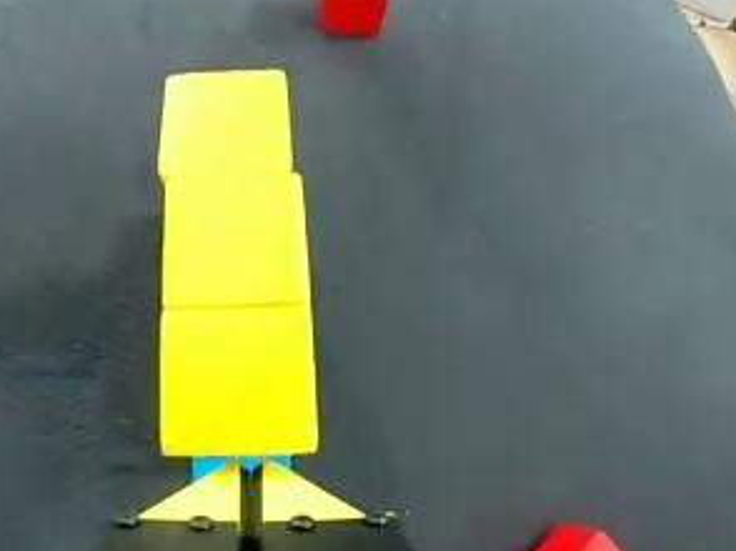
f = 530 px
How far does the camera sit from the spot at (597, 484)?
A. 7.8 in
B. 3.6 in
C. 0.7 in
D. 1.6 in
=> A
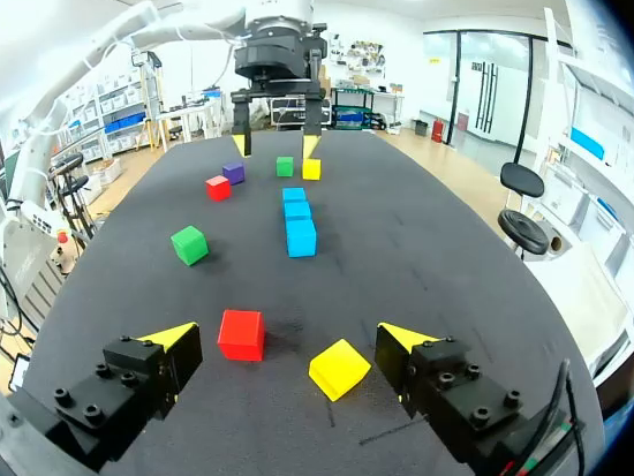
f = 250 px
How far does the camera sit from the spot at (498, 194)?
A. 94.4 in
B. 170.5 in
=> A
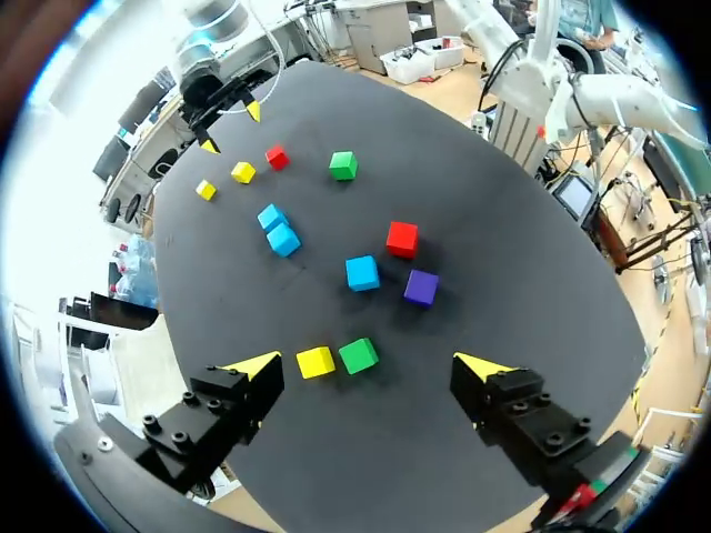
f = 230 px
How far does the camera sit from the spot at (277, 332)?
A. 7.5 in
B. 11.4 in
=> B
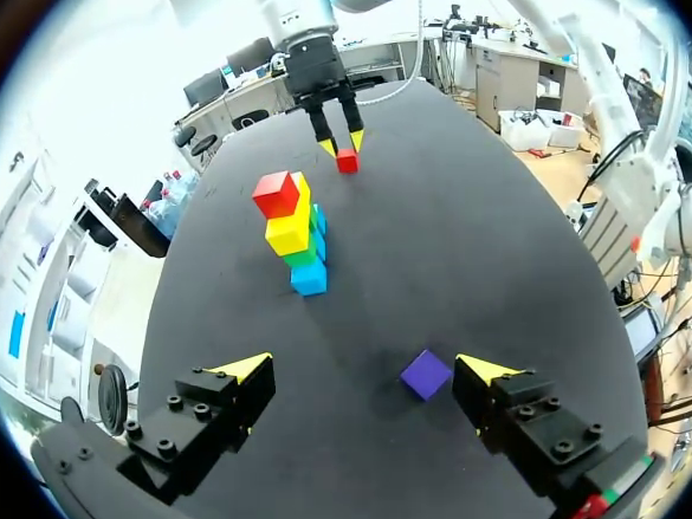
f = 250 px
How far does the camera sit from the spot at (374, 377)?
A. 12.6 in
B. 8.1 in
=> B
